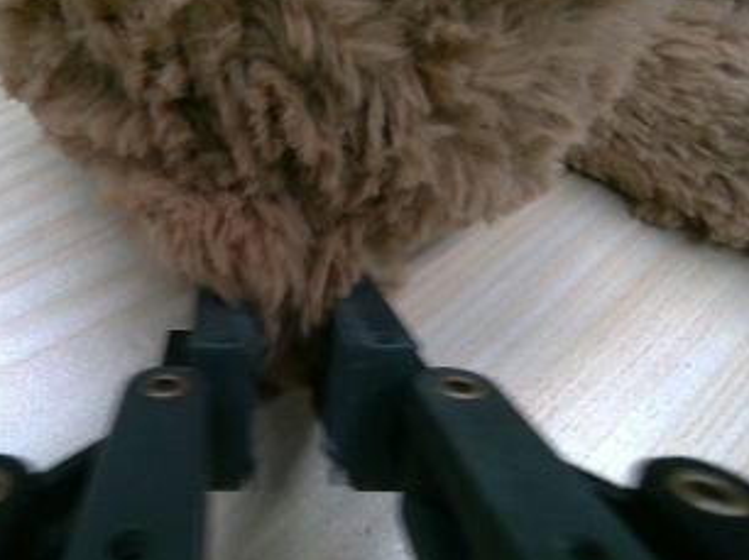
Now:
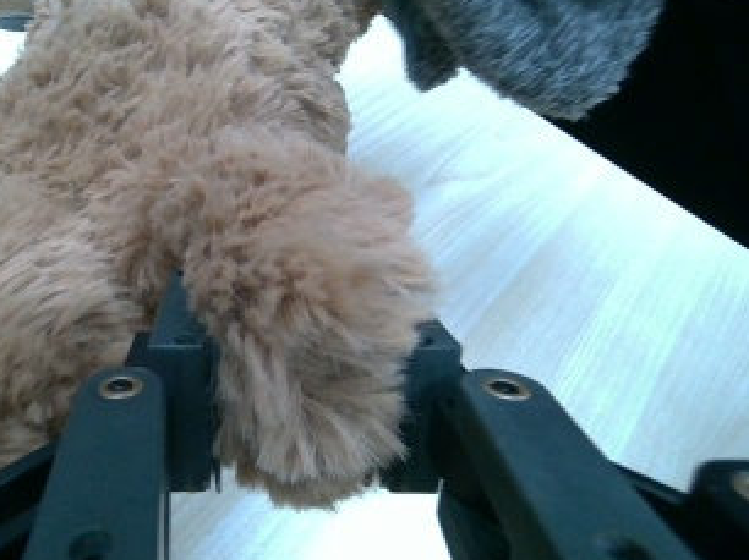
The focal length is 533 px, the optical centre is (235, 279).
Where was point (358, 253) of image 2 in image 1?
moved
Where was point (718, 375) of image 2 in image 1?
out of view
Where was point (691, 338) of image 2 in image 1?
out of view
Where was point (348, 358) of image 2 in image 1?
moved
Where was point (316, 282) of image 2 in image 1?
moved
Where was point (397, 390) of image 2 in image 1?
moved
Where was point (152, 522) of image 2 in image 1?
on the gripper
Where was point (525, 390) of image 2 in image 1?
on the gripper
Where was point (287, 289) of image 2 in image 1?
moved
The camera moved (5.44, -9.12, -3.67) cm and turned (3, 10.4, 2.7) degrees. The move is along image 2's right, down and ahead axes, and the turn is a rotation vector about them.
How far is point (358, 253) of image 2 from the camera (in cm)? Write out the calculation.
In image 1: it moved, so can't triangulate
Estimated depth ≈ 8.3 cm
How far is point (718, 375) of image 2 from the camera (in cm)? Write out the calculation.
In image 1: out of view, so can't triangulate
Estimated depth ≈ 27.3 cm
